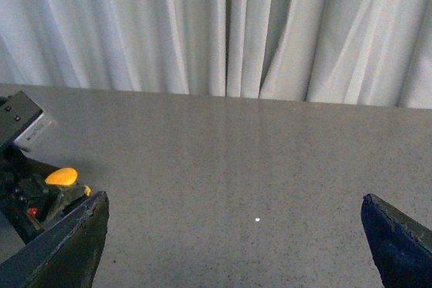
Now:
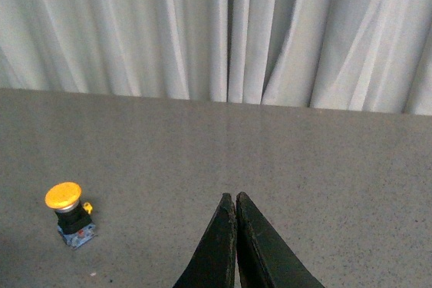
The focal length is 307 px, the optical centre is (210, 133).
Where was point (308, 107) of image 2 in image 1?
[304, 101]
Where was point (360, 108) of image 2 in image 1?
[354, 102]
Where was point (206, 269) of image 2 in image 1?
on the gripper
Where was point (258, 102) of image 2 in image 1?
[255, 96]
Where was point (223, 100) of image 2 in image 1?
[222, 94]
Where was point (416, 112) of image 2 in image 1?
[408, 105]
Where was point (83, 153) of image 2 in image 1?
[85, 145]
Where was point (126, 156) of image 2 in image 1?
[128, 147]
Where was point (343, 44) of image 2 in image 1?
[337, 39]
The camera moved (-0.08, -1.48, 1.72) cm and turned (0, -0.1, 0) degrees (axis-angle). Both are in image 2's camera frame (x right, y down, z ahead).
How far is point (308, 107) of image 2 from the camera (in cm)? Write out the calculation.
In image 1: (304, 101)
Lens distortion: small
With the camera's turn undone = (304, 101) rotated by (0, 0.1, 0) degrees = (305, 101)
Parallax in y = 101 - 107 = -6 px, too small to triangulate
Depth by eye ≈ 66.1 cm
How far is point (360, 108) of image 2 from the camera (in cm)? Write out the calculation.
In image 1: (354, 102)
Lens distortion: small
With the camera's turn undone = (354, 102) rotated by (0, 0.1, 0) degrees = (355, 102)
Parallax in y = 102 - 108 = -6 px, too small to triangulate
Depth by eye ≈ 63.0 cm
